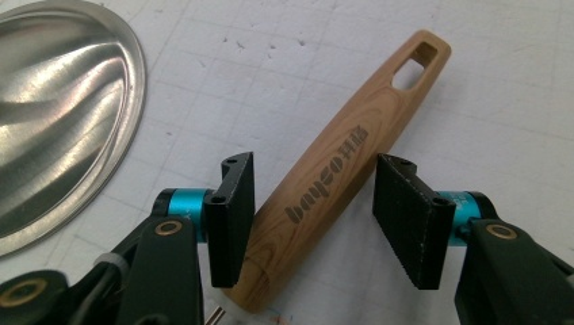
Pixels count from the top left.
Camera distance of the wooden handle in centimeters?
about 10.1 centimeters
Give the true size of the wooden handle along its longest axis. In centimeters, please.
about 12.3 centimeters
